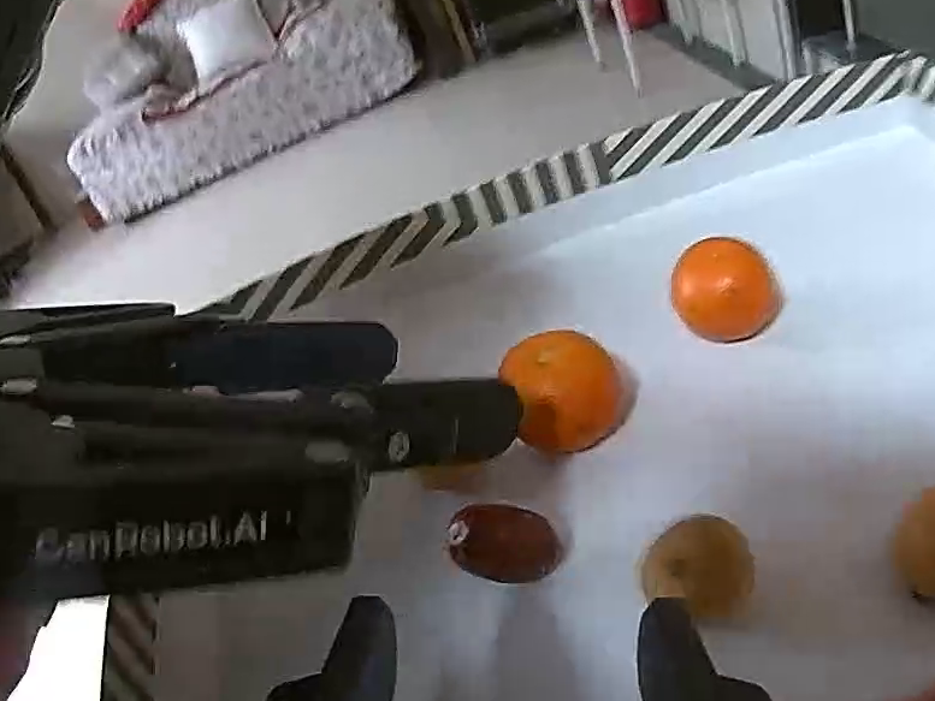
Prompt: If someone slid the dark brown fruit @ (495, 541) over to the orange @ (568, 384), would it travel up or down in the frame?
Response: up

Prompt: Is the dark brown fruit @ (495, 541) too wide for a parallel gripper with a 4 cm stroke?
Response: no

